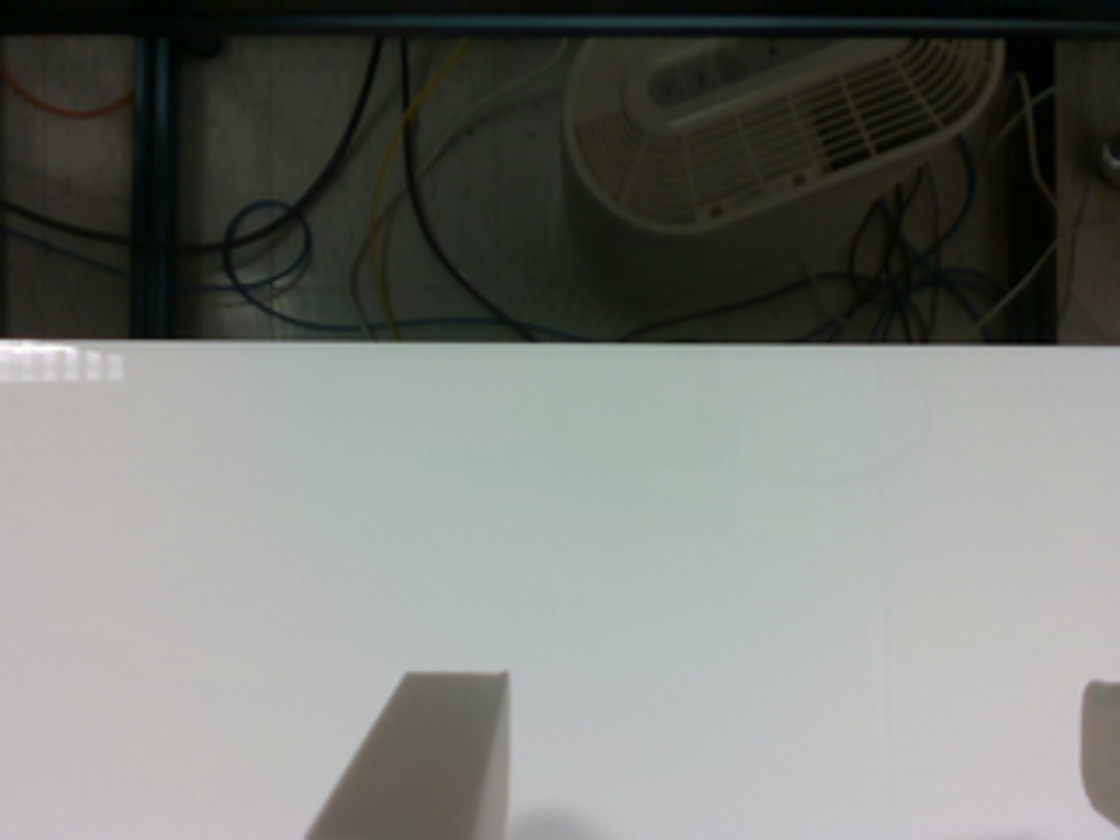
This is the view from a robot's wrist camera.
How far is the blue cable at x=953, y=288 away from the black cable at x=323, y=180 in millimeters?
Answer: 841 mm
